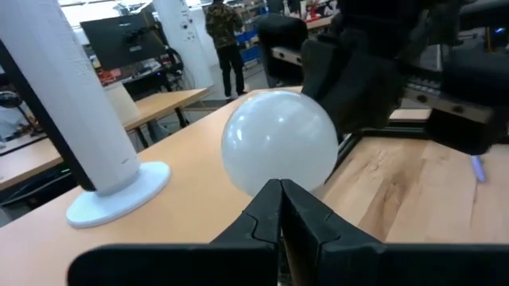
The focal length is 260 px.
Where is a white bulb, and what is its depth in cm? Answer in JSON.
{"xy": [280, 145], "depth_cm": 13.7}
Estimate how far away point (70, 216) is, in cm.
66.8
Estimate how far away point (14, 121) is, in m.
2.087
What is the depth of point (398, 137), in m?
0.623
